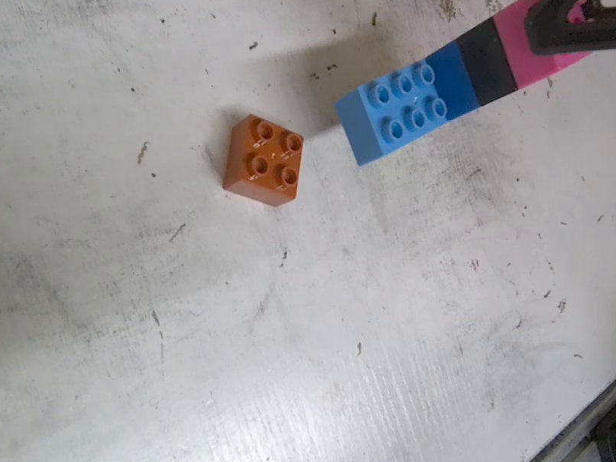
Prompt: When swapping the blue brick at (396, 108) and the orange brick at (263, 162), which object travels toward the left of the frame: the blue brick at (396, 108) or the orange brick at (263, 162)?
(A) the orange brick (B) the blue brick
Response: (B) the blue brick

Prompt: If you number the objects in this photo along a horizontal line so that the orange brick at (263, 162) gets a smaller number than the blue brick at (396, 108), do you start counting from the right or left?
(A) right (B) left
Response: (B) left

